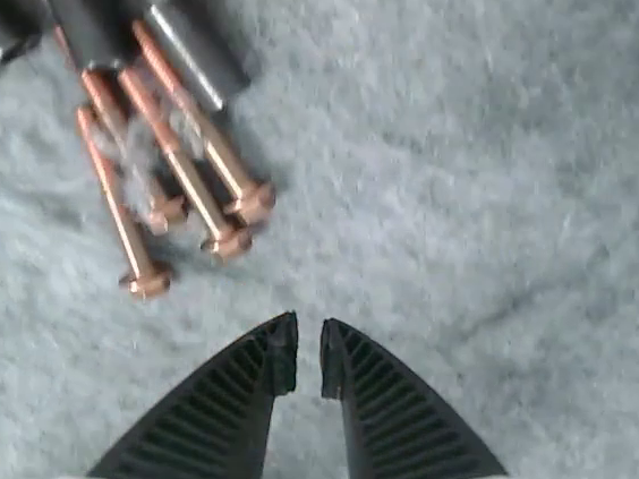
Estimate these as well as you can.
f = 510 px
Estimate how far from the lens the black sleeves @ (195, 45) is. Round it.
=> Approximately 17 centimeters.
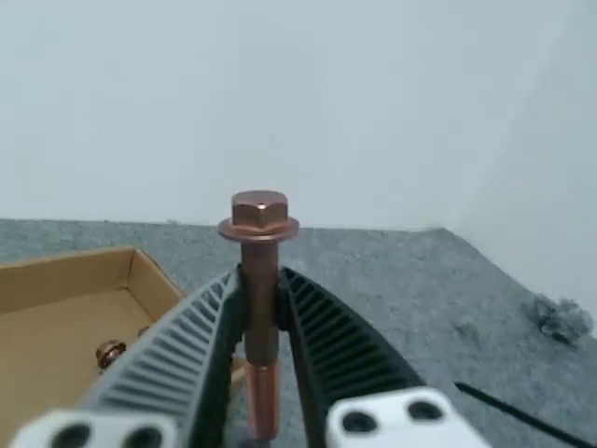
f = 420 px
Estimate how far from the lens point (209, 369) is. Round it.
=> Approximately 9 centimeters.
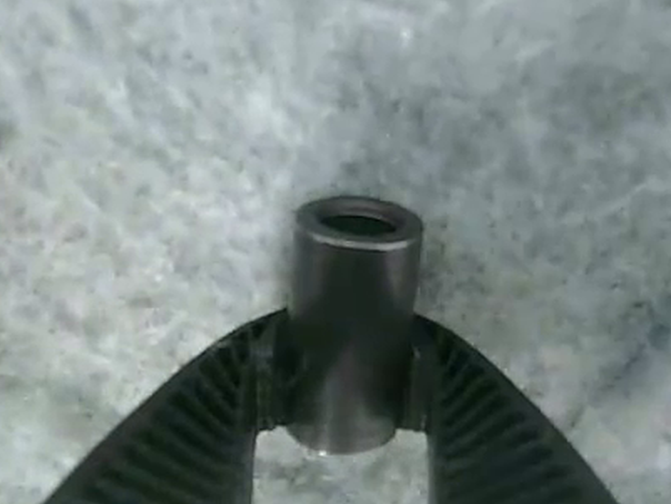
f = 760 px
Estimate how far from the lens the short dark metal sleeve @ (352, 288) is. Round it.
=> Approximately 10 centimeters.
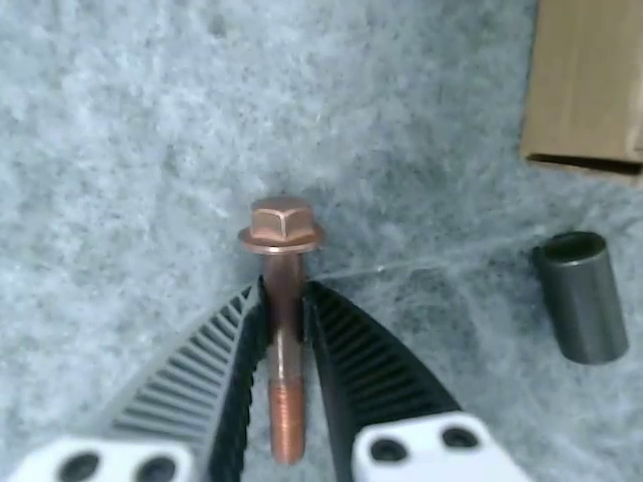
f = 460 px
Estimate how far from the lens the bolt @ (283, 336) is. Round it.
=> Approximately 12 centimeters.
